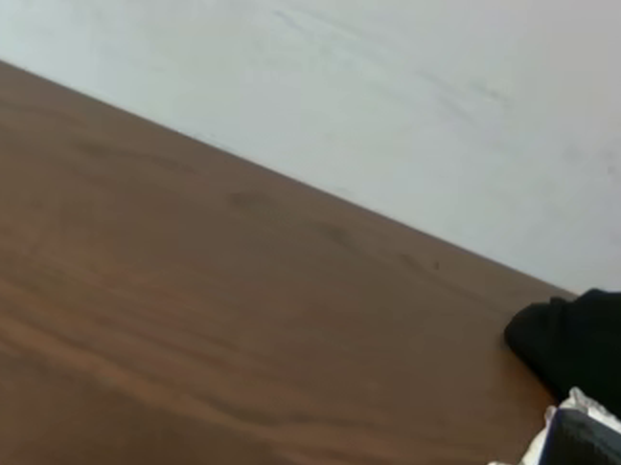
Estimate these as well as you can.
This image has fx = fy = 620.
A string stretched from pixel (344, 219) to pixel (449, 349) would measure 17.0 centimetres.
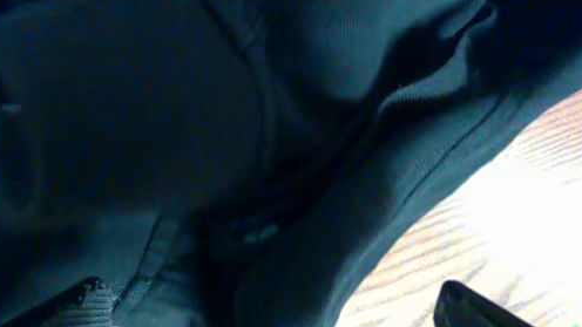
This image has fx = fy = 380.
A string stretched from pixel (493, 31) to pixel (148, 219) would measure 16.7 centimetres.
